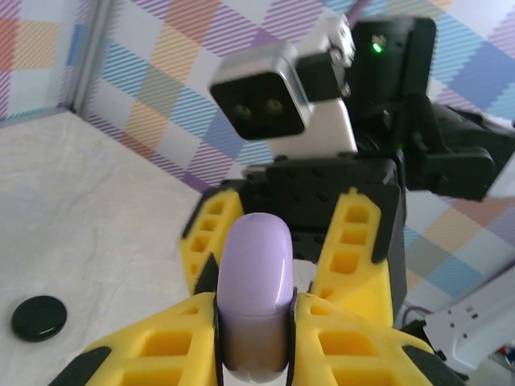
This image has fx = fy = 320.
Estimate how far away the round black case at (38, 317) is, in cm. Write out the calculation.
Real span ≈ 4.7 cm
Edges: (32, 297), (46, 339)
Span in the image = √((46 − 32)² + (339 − 297)²) = 44 px
Distance from the camera = focal length × real span ÷ span in the image = 320 × 4.7 ÷ 44 = 34.2 cm
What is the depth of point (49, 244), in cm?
41.2
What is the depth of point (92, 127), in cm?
66.9
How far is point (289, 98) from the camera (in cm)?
14.7
